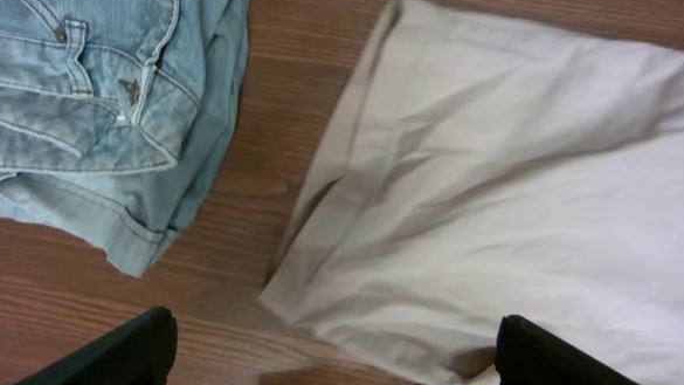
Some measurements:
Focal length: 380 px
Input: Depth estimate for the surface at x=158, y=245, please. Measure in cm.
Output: 25.7
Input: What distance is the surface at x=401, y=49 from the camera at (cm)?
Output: 27.4
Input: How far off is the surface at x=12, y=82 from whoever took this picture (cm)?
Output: 23.7
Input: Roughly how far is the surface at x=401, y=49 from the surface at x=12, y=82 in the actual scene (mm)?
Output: 257
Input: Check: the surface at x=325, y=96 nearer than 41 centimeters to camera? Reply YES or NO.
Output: YES
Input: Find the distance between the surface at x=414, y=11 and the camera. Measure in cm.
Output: 27.0
